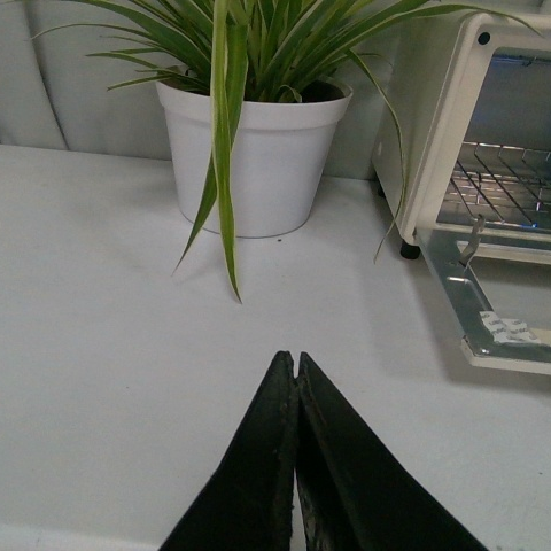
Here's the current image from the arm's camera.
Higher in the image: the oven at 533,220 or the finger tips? The oven at 533,220.
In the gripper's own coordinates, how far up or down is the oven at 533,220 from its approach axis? 83mm down.
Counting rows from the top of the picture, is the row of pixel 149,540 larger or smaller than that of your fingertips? Larger.
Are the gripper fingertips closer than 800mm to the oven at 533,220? Yes.
